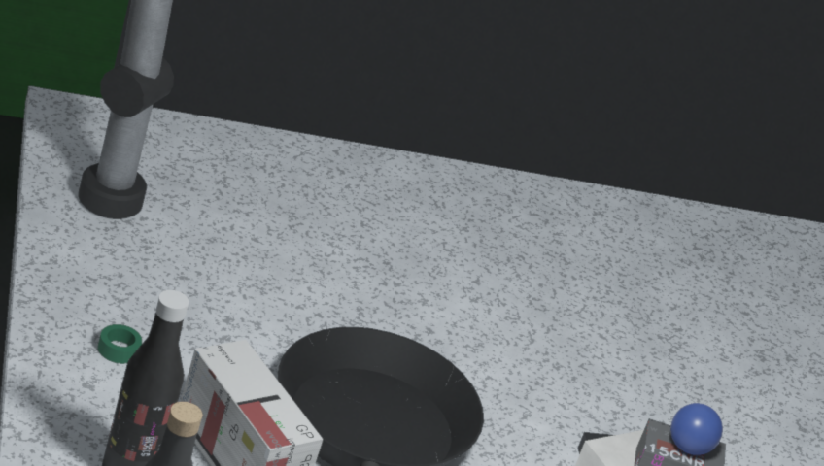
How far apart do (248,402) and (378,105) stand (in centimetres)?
233.7

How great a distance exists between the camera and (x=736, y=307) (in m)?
2.828

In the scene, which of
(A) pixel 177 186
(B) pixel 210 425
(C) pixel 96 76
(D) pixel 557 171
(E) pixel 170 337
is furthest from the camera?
(D) pixel 557 171

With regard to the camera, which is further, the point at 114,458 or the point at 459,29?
the point at 459,29

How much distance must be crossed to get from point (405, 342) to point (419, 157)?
0.485 metres

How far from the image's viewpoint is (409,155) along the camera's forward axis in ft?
9.578

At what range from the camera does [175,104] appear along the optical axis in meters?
4.313

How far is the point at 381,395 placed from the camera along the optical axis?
246.3 centimetres

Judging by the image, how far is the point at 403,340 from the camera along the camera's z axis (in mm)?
2496

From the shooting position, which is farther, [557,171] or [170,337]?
[557,171]

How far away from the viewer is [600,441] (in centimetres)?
239.4

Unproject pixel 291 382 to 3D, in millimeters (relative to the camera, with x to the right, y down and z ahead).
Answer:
(-136, 170, 2417)

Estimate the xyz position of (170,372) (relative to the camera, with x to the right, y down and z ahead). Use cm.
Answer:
(-24.4, 14.1, 215.2)

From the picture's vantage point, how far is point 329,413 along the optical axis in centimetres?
241.2

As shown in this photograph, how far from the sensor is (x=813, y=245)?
301.5cm

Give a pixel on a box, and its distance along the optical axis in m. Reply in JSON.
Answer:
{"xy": [246, 411], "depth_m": 2.223}

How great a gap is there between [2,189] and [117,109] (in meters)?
1.440

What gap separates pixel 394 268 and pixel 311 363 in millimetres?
273
